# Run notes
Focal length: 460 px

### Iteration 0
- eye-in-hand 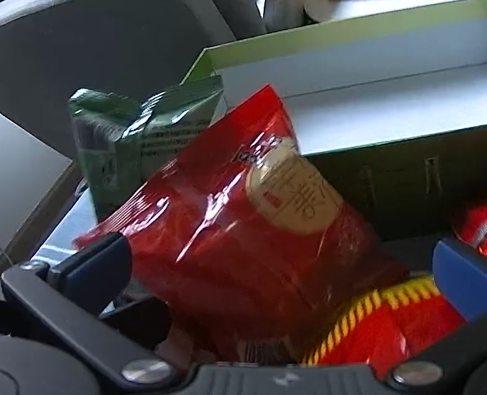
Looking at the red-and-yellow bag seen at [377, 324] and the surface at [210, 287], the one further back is the surface at [210, 287].
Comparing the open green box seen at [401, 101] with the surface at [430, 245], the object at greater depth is the open green box seen at [401, 101].
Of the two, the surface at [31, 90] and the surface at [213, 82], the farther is the surface at [31, 90].

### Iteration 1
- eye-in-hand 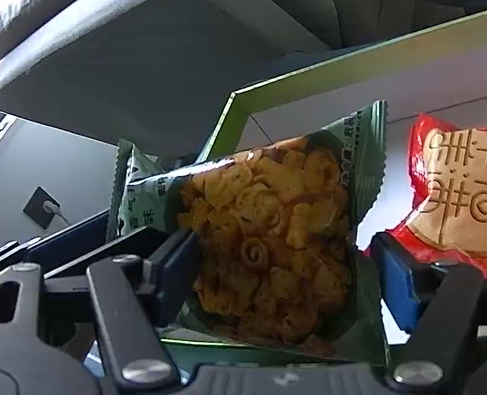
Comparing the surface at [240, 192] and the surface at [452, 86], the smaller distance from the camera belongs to the surface at [240, 192].

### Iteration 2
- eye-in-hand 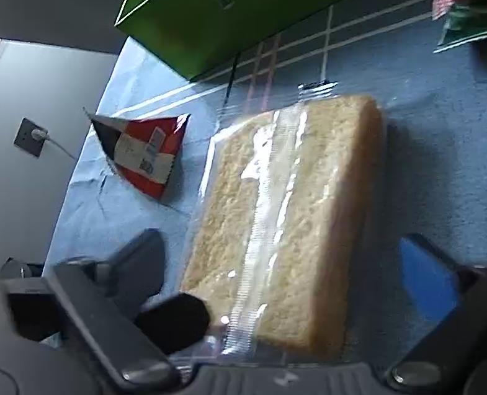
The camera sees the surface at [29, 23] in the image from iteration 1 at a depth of 0.63 m.
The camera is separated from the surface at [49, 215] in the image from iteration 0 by 1.35 m.
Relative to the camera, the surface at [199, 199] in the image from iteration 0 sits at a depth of 0.20 m.
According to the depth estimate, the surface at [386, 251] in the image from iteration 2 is 0.16 m from the camera.
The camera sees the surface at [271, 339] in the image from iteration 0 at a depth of 0.19 m.
